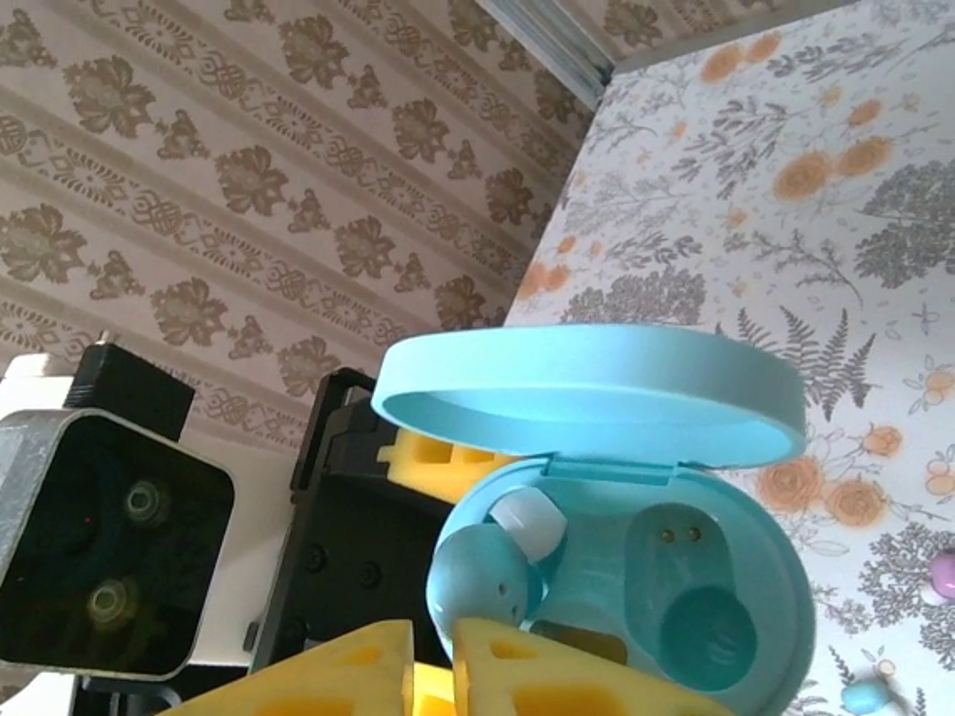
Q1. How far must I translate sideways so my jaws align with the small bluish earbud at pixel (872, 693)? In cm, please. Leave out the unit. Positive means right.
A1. 23.2

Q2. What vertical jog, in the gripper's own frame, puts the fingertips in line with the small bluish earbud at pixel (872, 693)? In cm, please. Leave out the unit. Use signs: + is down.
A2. 20.8

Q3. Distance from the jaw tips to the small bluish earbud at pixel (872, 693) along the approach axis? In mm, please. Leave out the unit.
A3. 167

